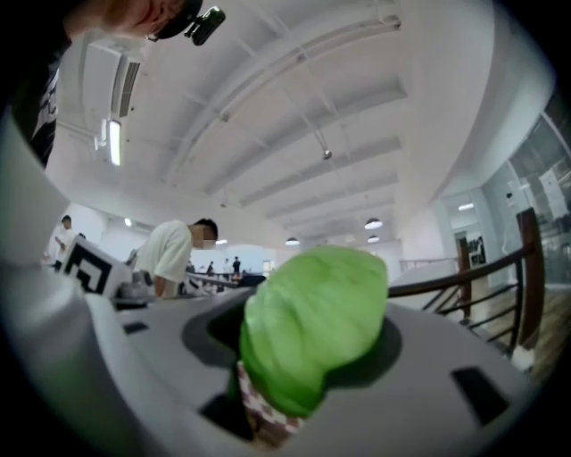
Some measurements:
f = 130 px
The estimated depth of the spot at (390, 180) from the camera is 3.63 m.
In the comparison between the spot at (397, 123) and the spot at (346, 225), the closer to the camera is the spot at (397, 123).
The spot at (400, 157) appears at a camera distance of 2.75 m.
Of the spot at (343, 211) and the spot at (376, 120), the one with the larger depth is the spot at (343, 211).
